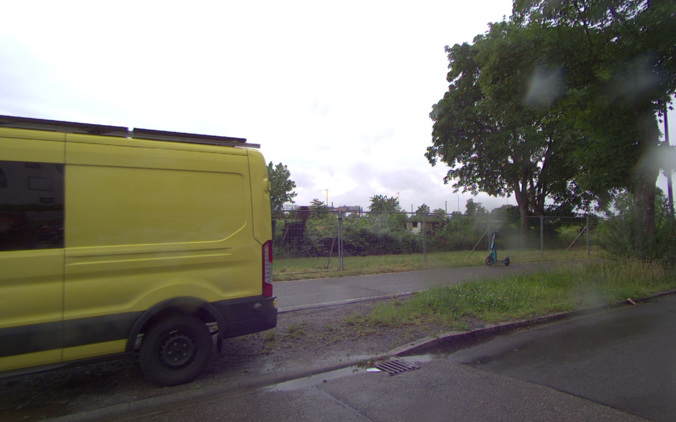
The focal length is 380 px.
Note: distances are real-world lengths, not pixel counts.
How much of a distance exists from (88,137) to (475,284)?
748 cm

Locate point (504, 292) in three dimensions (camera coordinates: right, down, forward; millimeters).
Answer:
(3352, 1577, 7744)

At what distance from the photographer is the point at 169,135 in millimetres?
4003

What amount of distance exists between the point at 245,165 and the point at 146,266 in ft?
4.62

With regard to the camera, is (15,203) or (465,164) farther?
(465,164)

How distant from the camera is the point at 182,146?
3.95m

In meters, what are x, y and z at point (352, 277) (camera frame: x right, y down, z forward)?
(0.37, 1.67, 9.94)

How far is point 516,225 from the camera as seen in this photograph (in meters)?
31.6

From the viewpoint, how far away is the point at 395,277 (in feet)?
32.5

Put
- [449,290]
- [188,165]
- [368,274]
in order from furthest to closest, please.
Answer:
[368,274] → [449,290] → [188,165]

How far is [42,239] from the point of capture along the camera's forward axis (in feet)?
10.9

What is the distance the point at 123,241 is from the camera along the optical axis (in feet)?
11.9

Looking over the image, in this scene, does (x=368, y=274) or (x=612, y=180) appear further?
(x=612, y=180)

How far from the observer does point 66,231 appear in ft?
11.1

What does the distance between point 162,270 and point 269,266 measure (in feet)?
3.52

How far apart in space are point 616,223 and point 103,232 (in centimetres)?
1309

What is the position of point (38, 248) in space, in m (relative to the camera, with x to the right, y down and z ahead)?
(-2.58, 0.31, 3.28)

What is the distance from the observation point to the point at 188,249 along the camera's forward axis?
3.93m

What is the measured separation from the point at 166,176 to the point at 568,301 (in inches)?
290

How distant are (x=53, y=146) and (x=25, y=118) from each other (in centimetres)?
36

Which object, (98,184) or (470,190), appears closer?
(98,184)

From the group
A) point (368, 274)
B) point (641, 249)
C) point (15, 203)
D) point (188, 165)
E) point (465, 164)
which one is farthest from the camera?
point (465, 164)

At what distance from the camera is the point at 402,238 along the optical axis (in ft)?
77.1
